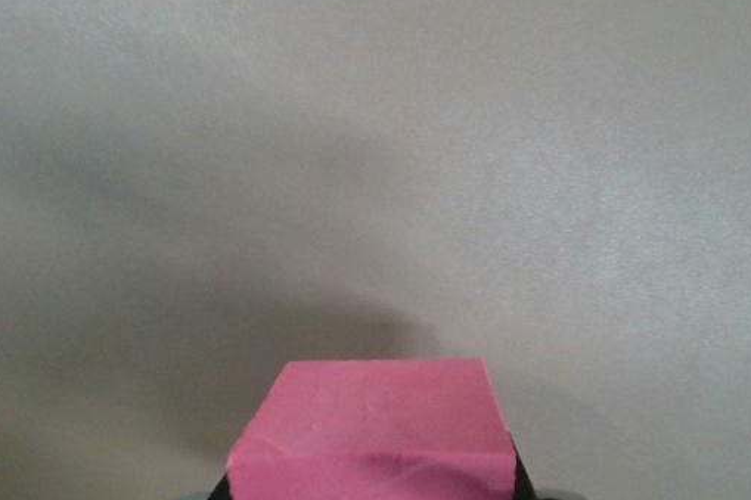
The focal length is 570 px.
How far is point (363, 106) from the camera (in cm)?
20.4
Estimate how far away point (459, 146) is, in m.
0.21
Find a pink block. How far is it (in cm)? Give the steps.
Position in the image: (372, 468)
Edges: (229, 478), (514, 478)
Size in pixels = 514 − 229 = 285 px
Physical size ≈ 5.7 cm
Distance from the camera = focal length × physical size ÷ size in pixels = 570 × 5.7 ÷ 285 = 11.4 cm
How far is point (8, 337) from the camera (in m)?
0.21
